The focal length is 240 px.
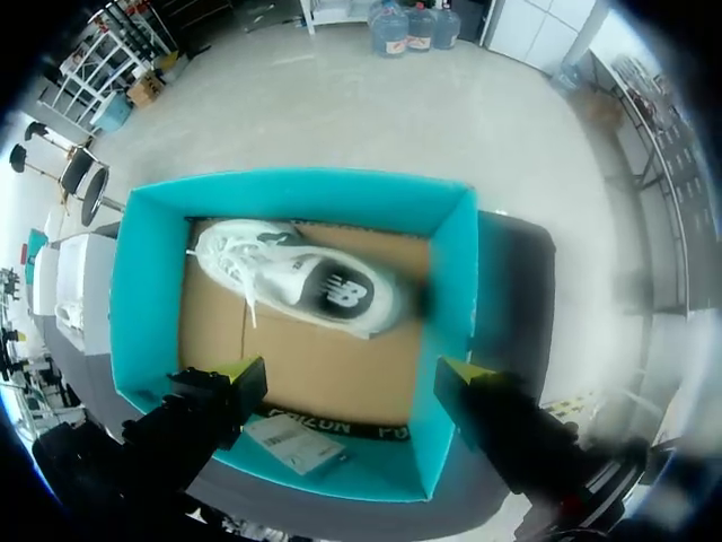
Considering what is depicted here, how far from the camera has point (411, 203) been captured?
215 millimetres

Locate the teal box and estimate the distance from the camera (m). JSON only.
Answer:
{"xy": [452, 293], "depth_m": 0.199}

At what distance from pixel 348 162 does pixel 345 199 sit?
151mm

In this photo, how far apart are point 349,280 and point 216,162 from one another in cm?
35.0

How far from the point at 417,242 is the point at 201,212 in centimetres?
32.3

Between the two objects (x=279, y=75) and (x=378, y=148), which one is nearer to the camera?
(x=378, y=148)

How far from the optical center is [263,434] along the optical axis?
0.727 feet

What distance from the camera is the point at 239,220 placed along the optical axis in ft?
0.951

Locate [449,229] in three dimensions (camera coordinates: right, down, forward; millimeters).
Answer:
(96, -43, 223)

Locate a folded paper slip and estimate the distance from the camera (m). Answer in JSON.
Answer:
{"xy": [292, 444], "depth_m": 0.216}

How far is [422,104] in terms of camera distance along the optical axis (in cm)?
34.7

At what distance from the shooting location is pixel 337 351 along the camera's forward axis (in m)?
0.306

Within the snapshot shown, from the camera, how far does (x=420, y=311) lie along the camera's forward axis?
30.3cm

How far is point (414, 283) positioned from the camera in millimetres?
307

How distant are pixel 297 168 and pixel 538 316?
0.396 meters

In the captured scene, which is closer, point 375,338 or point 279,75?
point 375,338

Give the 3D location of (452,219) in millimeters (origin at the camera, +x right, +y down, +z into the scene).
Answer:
(97, -52, 215)

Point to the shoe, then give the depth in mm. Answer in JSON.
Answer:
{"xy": [304, 283], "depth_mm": 222}

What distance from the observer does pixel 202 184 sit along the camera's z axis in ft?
0.672

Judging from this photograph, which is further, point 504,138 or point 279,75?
point 279,75
